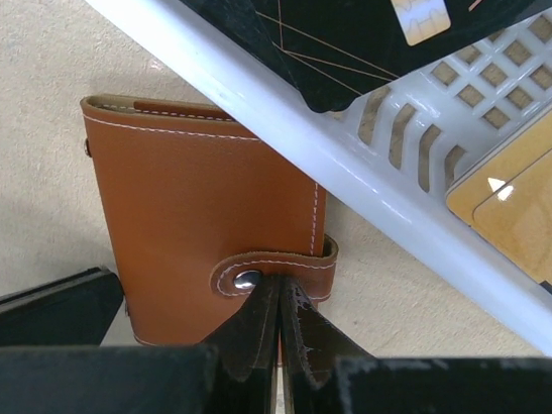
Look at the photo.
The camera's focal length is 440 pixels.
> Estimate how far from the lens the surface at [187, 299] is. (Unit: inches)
It's roughly 6.5 in from the lens.
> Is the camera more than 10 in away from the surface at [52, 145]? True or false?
false
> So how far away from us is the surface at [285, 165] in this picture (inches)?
I'd estimate 5.0 in.
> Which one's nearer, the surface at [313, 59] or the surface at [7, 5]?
The surface at [313, 59] is closer.
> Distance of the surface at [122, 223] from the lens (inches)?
Approximately 5.9 in.
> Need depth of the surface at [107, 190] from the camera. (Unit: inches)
Looks like 5.6 in.
